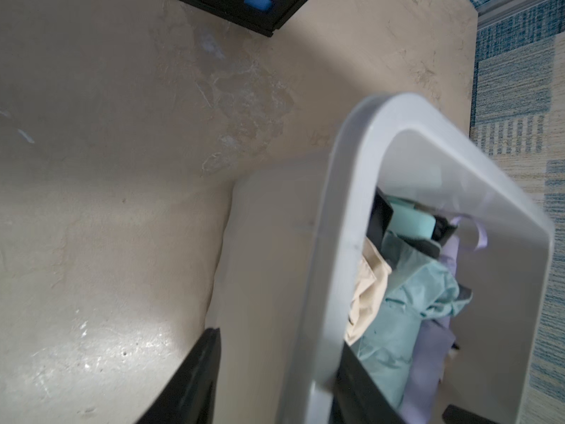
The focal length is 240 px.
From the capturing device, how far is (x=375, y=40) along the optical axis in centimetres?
30.9

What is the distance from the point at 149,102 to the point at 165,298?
0.137 m

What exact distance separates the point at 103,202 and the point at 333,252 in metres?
0.160

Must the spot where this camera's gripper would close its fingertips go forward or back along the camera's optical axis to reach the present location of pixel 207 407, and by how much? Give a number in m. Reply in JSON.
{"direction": "back", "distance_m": 0.018}

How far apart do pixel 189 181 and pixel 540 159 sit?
63.7 centimetres

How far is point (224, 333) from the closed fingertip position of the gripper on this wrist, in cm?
6.5

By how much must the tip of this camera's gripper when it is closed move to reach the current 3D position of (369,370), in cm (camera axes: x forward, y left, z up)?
(9.4, -7.1, -6.7)

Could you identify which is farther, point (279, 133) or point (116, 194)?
point (279, 133)

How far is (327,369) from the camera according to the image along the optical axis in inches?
2.90

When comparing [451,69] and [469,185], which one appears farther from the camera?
[451,69]

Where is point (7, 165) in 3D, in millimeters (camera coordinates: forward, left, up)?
(128, 158, 25)

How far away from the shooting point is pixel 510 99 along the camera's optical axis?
0.507 m

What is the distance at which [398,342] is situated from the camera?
7.72 inches

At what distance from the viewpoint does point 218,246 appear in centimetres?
20.2

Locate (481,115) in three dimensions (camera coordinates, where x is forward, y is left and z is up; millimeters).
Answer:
(549, -448, 204)

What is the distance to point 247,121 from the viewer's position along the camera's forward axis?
21.1 cm

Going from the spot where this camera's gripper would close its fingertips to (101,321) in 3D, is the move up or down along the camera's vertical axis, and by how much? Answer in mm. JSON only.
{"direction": "down", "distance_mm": 23}

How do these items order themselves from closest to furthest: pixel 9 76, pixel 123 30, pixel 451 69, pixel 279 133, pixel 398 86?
pixel 9 76 → pixel 123 30 → pixel 279 133 → pixel 398 86 → pixel 451 69

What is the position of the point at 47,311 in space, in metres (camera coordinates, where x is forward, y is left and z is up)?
(0.142, 0.147, -0.058)

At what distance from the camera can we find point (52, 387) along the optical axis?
0.481 feet

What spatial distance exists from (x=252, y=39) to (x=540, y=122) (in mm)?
583

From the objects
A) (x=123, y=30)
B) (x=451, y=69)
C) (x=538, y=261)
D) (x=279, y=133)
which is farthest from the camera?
(x=451, y=69)

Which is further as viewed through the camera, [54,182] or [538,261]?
[538,261]

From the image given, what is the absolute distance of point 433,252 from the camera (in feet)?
0.670

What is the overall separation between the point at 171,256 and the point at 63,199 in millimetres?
76

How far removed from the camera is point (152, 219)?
6.78 inches

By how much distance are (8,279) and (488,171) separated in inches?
11.44
